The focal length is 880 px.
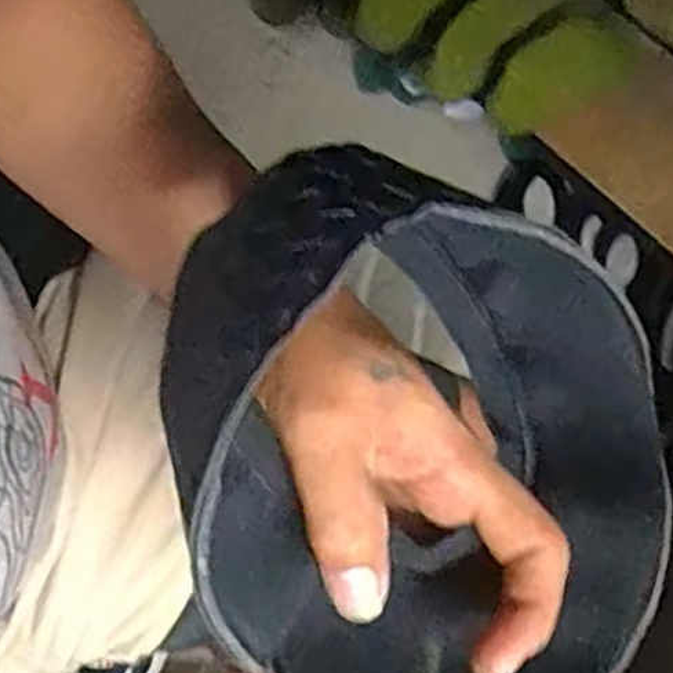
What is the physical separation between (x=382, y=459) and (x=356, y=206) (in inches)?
3.10

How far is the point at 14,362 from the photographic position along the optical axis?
382mm

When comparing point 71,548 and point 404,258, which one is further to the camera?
point 71,548

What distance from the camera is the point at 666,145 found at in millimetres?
867

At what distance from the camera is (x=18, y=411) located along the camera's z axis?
1.220 feet

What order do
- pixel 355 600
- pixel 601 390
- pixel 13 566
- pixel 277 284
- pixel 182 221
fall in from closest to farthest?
1. pixel 277 284
2. pixel 355 600
3. pixel 601 390
4. pixel 182 221
5. pixel 13 566

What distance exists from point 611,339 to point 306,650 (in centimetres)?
14.6

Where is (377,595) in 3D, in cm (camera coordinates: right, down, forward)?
(1.2, 7.8, 26.5)

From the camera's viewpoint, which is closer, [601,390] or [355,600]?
[355,600]

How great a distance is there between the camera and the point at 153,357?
1.390 feet

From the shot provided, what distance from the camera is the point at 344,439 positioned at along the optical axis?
0.843ft

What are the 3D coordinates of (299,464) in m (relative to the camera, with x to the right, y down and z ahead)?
(-0.011, 0.038, 0.259)

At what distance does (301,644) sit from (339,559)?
5.0cm

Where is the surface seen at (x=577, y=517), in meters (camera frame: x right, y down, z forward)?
(0.076, 0.058, 0.278)

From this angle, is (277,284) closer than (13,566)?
Yes

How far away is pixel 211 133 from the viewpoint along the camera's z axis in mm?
363

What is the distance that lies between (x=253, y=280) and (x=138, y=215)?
122mm

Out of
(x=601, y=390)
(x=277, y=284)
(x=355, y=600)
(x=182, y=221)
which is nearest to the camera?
(x=277, y=284)

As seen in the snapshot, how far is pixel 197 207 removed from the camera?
32.5 centimetres

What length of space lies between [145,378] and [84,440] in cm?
4.2

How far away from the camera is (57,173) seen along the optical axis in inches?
14.53

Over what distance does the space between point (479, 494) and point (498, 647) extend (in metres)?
0.045

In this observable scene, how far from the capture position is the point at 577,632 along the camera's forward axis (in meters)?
0.266
